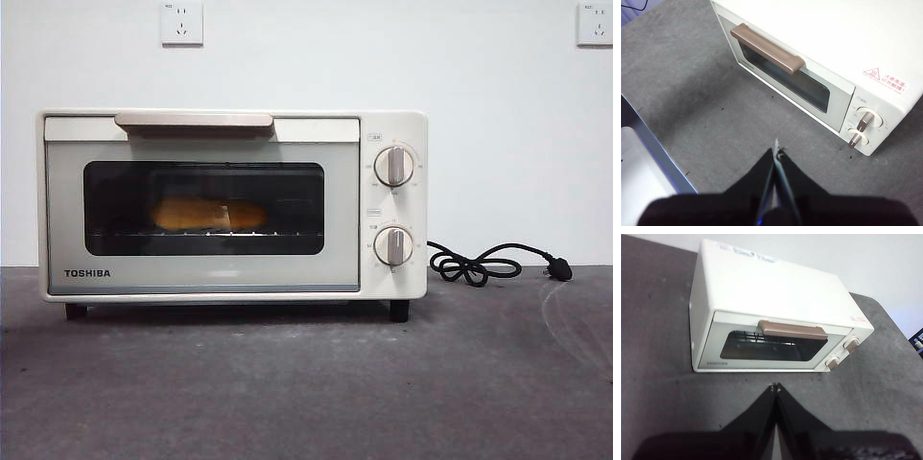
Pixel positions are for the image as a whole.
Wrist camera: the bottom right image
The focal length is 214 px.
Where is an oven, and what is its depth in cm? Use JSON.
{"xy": [772, 314], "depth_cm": 35.9}
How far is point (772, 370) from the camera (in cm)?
51.4
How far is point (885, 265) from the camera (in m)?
1.000
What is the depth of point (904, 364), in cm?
84.9
